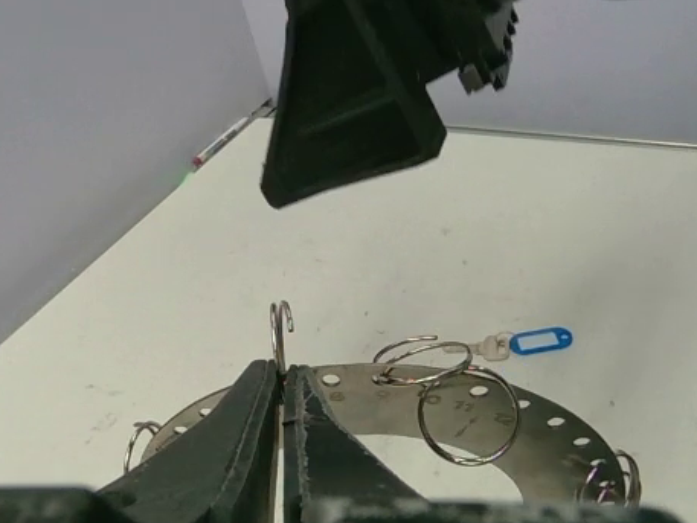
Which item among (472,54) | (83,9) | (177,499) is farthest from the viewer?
(83,9)

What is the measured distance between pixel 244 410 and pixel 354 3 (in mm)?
138

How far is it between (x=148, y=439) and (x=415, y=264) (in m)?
0.295

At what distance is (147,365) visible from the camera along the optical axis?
0.613 metres

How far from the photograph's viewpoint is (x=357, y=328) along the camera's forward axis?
1.947 feet

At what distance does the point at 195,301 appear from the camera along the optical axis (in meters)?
0.673

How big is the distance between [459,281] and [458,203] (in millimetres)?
125

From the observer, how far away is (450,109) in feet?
2.938

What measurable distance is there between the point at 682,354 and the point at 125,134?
671mm

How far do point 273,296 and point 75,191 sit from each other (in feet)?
1.033

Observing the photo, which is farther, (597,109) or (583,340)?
(597,109)

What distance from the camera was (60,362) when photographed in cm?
64.3

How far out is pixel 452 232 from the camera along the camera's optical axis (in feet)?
2.207

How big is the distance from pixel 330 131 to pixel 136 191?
68.9cm

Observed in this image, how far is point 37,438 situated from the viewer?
56.7cm

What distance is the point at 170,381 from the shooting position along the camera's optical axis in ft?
1.931

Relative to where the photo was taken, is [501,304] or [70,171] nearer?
[501,304]

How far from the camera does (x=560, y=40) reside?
2.524 feet

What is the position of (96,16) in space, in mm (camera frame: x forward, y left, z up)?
(767, 294, 286)

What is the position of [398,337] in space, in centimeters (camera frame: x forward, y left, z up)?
(57.3, -4.3, -6.6)

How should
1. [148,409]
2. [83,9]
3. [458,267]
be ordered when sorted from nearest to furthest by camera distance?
[148,409] → [458,267] → [83,9]

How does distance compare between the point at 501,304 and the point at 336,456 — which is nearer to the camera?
the point at 336,456

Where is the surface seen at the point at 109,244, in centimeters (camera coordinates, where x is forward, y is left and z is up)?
(83.8, 31.0, 2.1)
